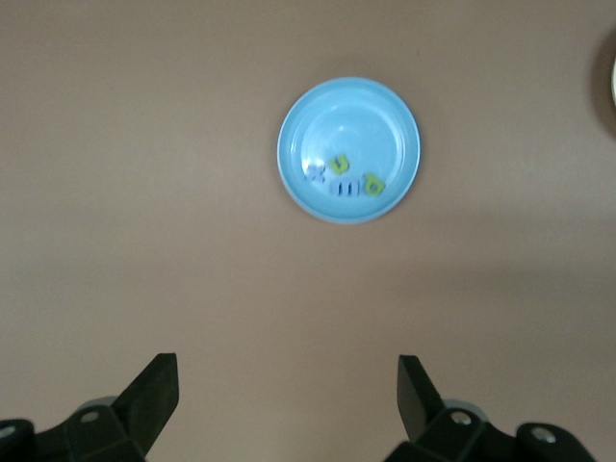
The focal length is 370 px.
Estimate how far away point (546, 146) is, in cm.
51.9
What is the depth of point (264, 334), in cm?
59.6
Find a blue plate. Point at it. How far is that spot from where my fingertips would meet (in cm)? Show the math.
Where the fingertips would meet: at (287, 376), depth ≈ 16.4 cm
Blue plate: at (348, 121), depth ≈ 53.6 cm
Forward = object depth - fingertip depth = 53.6 - 16.4 = 37.2 cm
Right of the fingertips ≈ 6.5 cm
Down from the fingertips ≈ -22.5 cm
Distance = √(forward² + right² + down²) = √(37.2² + 6.5² + (-22.5)²) = 44.0 cm
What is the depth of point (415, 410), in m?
0.124
